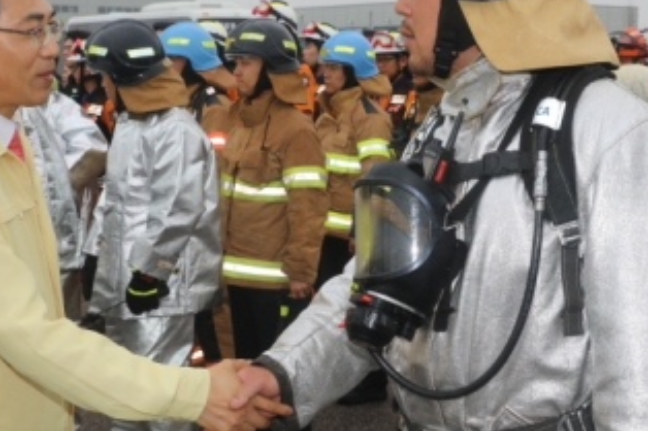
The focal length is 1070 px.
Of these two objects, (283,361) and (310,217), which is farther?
(310,217)

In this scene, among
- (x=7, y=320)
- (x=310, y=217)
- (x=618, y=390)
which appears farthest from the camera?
(x=310, y=217)

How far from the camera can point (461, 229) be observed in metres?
2.50

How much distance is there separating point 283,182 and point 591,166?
13.6ft

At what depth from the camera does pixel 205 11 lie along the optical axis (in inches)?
1009

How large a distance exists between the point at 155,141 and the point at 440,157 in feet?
10.9

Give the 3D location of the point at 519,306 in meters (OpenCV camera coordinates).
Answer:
(0.43, 0.20, 2.38)

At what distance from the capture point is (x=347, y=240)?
8.32 metres

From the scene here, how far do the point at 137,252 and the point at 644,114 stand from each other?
3719 millimetres

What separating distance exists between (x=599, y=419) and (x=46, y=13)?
76.6 inches

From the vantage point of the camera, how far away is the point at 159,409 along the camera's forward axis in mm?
2878

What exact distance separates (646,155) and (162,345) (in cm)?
388

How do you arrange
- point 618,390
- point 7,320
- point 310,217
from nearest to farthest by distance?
point 618,390 → point 7,320 → point 310,217

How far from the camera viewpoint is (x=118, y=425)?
19.4 feet

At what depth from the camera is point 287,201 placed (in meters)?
6.42

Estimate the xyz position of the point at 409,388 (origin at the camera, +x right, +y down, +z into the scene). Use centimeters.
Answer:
(20, 41, 256)

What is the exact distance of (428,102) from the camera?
9.67 m

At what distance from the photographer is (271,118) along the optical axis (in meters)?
6.51

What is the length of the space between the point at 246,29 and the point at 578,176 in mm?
4325

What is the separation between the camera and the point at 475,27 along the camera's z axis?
2.60m

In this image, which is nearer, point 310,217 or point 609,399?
point 609,399

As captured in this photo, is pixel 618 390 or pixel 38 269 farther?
pixel 38 269

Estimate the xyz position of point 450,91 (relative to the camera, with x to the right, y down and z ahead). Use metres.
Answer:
(0.33, -0.32, 2.77)
